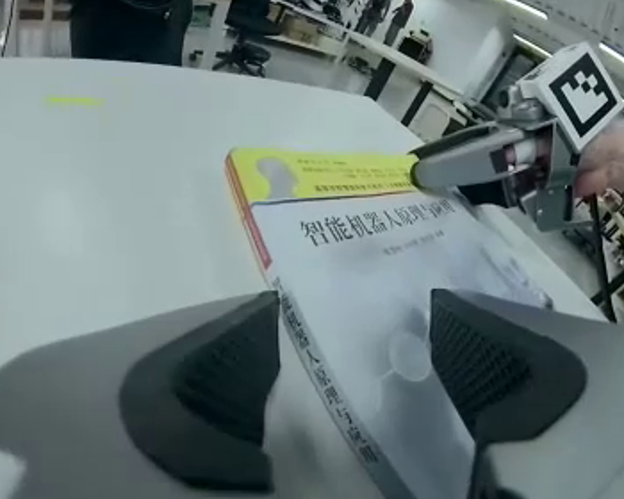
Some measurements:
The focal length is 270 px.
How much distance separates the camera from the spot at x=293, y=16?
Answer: around 267.7 centimetres
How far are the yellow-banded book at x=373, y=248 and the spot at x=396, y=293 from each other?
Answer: around 2.9 centimetres
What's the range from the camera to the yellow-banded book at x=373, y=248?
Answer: around 15.6 centimetres
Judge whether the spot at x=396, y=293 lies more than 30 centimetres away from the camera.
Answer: no
